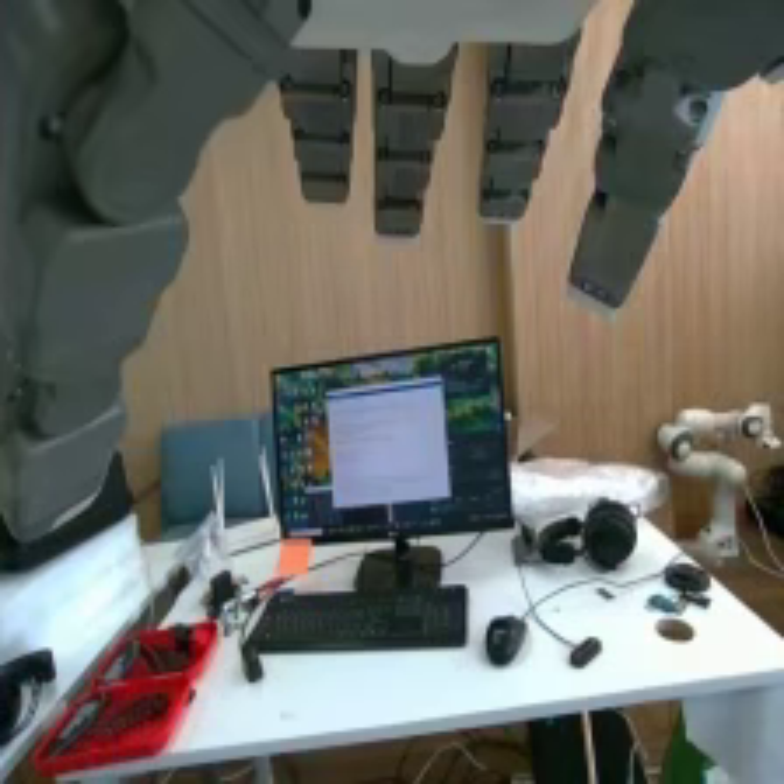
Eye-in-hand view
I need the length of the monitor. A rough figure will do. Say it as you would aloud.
Five hundred thirty-one millimetres

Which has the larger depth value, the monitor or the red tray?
The monitor

